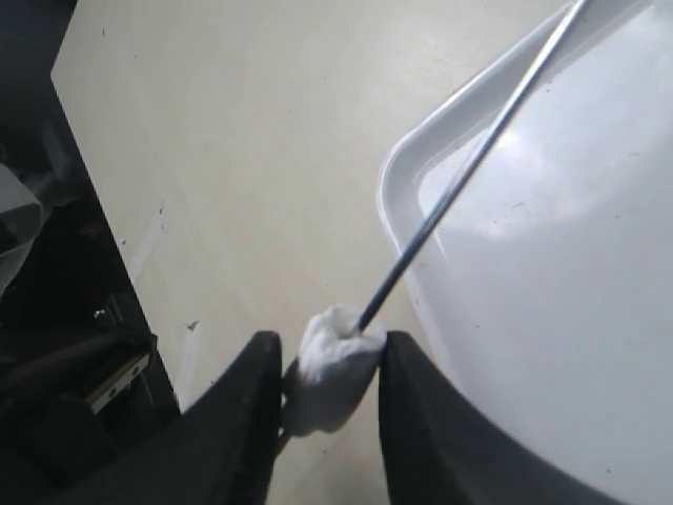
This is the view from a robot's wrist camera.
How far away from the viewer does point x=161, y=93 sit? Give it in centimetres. 47.0
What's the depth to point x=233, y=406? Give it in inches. 3.3
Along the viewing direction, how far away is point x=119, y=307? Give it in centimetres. 42.8
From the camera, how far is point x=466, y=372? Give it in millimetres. 218
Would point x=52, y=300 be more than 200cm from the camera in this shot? nope
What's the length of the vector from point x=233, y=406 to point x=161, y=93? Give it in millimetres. 439
